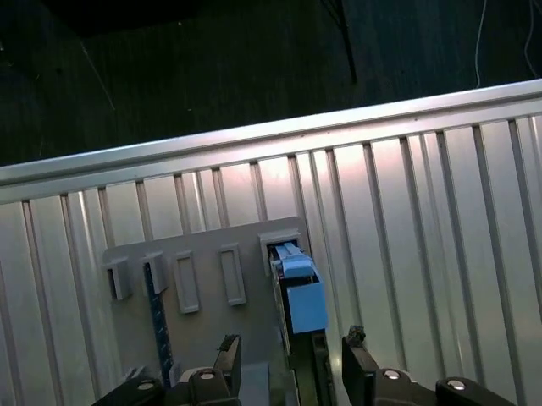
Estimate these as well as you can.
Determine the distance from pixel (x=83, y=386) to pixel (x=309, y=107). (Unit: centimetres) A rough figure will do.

102 cm

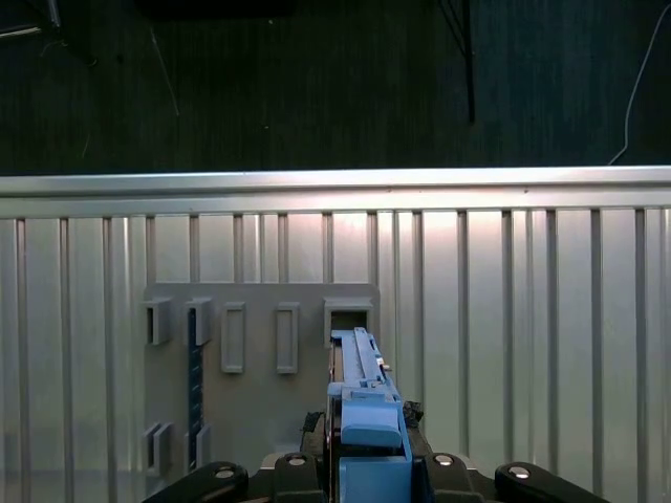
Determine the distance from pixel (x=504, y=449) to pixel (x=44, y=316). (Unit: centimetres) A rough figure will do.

43 cm

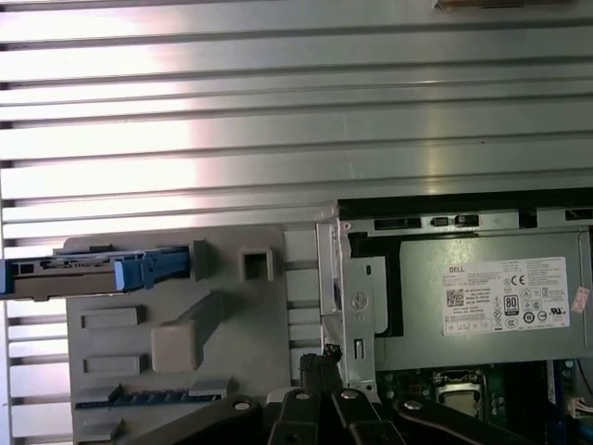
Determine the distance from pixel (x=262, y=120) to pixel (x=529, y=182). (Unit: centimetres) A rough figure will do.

29 cm

